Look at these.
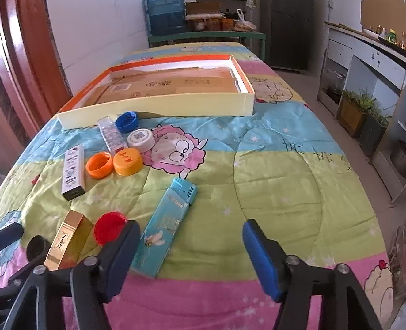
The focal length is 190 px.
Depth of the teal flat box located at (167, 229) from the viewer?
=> 0.125m.
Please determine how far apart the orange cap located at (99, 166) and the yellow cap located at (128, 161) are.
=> Somewhere around 0.040m.
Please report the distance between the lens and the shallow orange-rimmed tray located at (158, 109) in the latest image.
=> The depth is 0.234m.
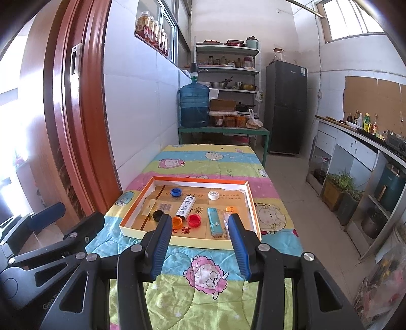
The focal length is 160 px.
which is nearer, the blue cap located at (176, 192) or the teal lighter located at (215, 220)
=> the teal lighter
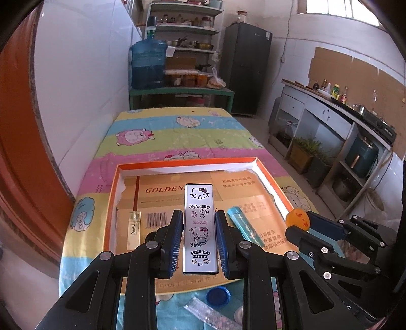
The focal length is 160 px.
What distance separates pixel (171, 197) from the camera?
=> Roughly 0.265m from the viewpoint.
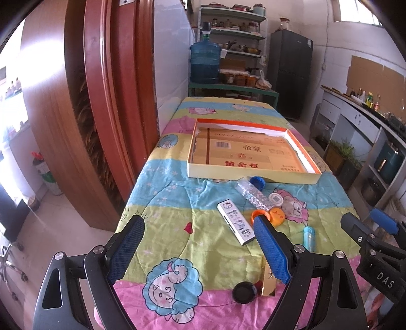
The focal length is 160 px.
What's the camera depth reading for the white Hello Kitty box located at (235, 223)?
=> About 0.219m from the camera.
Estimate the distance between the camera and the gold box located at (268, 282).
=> Roughly 0.143m from the viewpoint.
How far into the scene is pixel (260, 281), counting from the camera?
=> About 0.158m from the camera.
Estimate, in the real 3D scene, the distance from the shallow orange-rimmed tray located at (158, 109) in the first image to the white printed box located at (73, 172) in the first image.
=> I'd say 0.131m.
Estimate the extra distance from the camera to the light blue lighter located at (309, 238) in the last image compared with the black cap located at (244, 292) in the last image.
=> It's 0.047m deeper.
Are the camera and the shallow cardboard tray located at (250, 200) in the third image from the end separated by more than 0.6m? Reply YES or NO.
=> NO.
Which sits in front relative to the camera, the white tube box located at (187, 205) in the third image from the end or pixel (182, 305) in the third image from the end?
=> Should be pixel (182, 305) in the third image from the end.
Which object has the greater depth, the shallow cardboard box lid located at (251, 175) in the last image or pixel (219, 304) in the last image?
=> The shallow cardboard box lid located at (251, 175) in the last image is further away.
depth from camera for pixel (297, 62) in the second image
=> It's 1.838m away.
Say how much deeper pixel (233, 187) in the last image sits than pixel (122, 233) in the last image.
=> That's about 0.205m.
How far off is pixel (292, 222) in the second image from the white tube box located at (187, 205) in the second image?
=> Estimated: 0.277m.
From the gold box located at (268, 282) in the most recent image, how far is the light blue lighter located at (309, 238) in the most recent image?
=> Best guess: 0.106m.
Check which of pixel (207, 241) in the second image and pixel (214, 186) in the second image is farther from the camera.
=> Pixel (214, 186) in the second image is farther.
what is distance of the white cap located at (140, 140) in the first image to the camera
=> Approximately 0.193m.
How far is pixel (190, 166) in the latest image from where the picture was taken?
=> I'd estimate 0.284m.
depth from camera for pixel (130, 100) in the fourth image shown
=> 0.285m from the camera.
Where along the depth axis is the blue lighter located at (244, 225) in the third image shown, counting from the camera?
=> Estimated at 0.226m.
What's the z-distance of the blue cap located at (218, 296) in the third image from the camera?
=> That's 0.149m.
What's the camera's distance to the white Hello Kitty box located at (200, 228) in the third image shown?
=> The white Hello Kitty box located at (200, 228) in the third image shown sits about 0.112m away.
